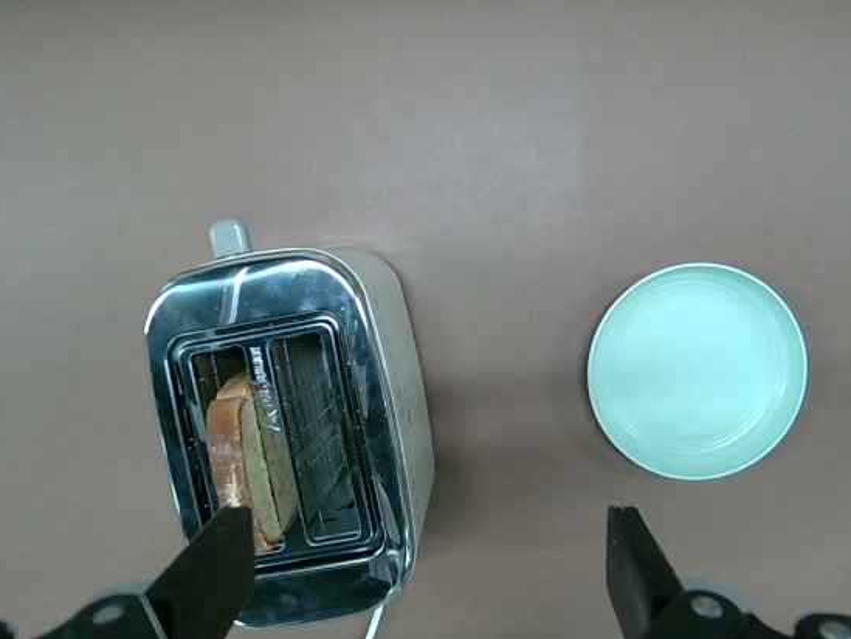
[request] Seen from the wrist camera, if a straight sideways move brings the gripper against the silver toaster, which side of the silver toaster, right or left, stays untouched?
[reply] Left
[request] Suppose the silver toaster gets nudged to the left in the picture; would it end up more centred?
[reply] No
